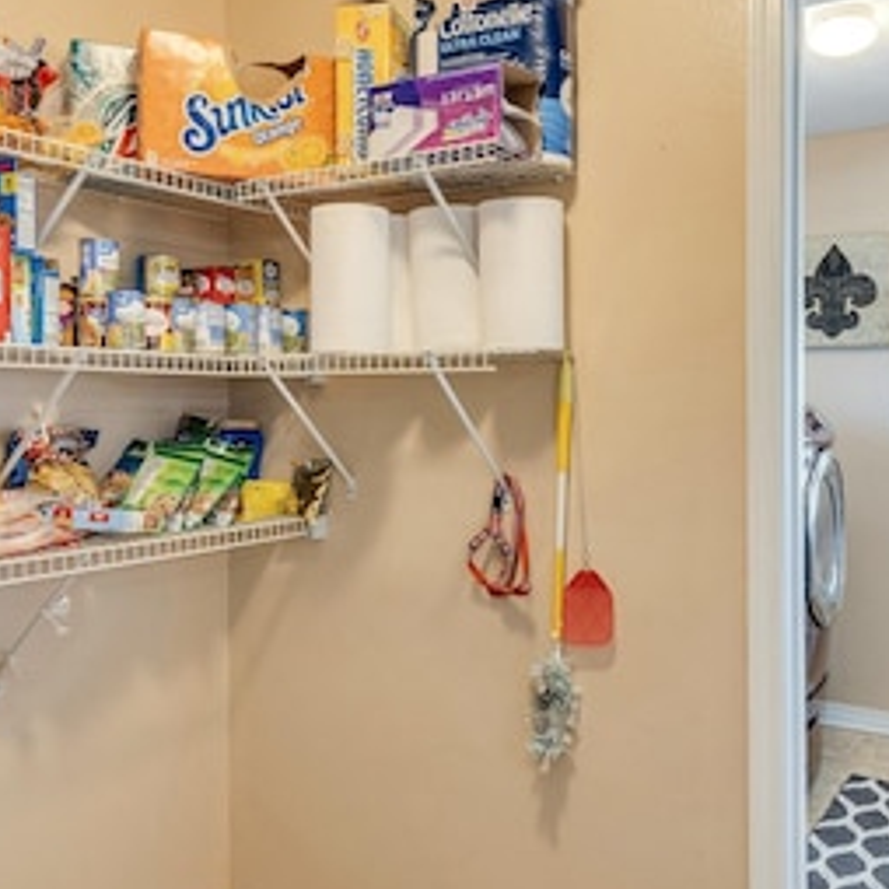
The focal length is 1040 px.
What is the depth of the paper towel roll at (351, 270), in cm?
198.8
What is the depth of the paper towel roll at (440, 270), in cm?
199.8
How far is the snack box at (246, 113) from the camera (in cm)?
203.9
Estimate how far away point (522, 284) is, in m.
1.890
